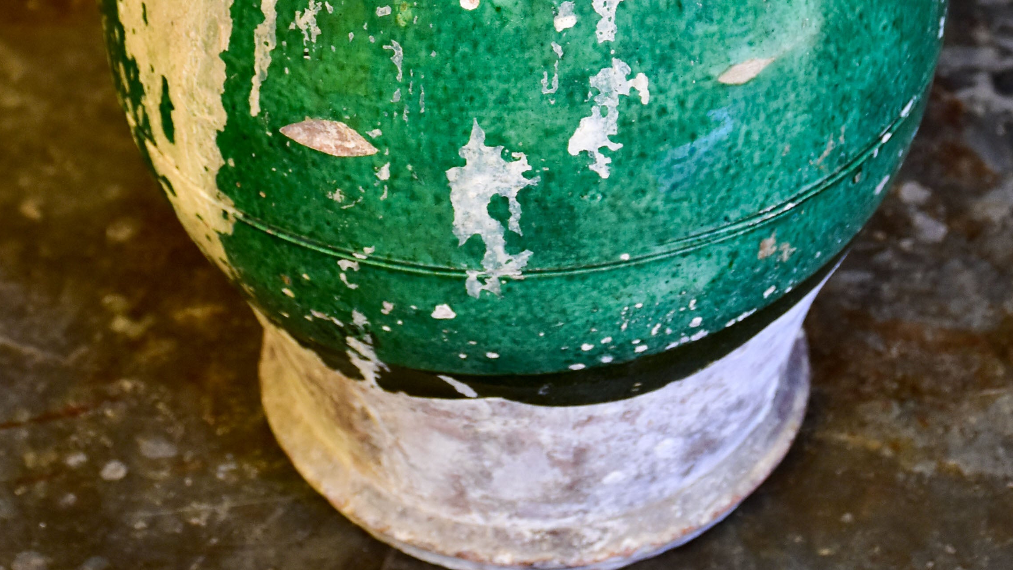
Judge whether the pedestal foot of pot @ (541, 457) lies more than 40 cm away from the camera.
Yes.
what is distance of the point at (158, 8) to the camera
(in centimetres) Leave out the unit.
87
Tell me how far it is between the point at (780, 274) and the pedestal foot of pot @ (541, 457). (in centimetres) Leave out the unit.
11
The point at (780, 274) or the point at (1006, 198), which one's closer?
point at (780, 274)
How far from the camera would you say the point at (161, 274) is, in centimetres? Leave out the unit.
107
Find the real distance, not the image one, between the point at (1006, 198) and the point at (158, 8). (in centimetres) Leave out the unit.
37
